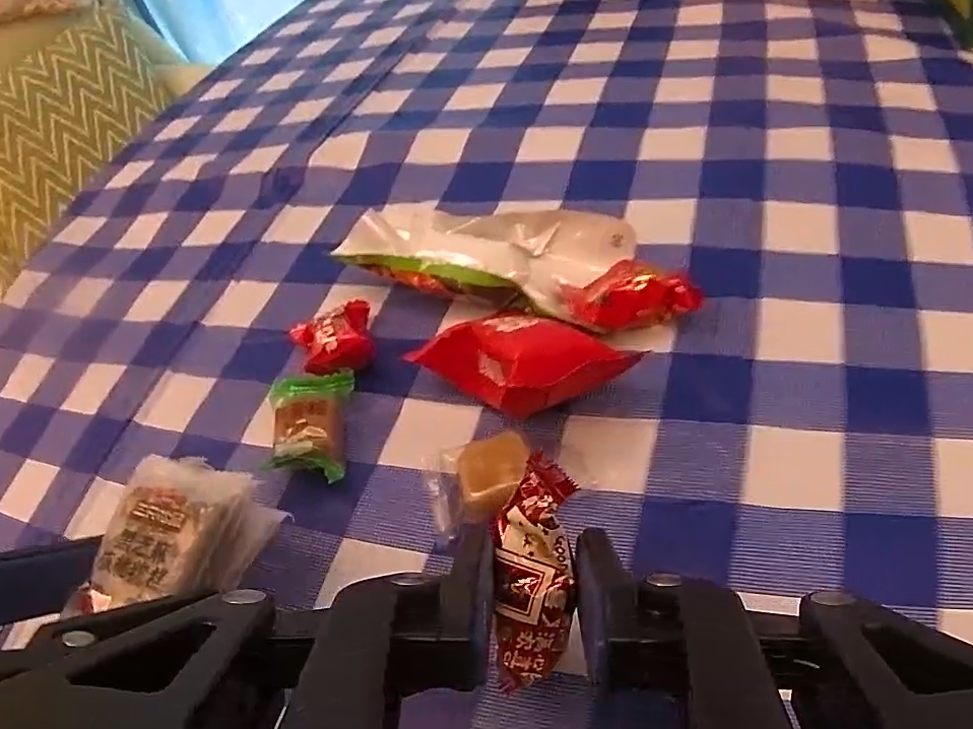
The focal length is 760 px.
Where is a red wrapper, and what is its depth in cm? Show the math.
Pixel: (634, 291)
Edges: (567, 305), (692, 282)
Size in the image = sqrt((692 - 567)^2 + (305 - 282)^2) = 127 px
Real size: about 4.1 cm
Distance = focal length * real size / size in the image = 760 * 4.1 / 127 = 24.5 cm
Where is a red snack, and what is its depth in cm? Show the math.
Pixel: (521, 365)
Edges: (502, 411), (539, 317)
Size in the image = sqrt((539 - 502)^2 + (411 - 317)^2) = 101 px
Real size: about 3.0 cm
Distance = focal length * real size / size in the image = 760 * 3.0 / 101 = 22.6 cm
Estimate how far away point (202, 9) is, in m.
1.18
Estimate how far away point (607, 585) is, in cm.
10.5
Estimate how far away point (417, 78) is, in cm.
42.7
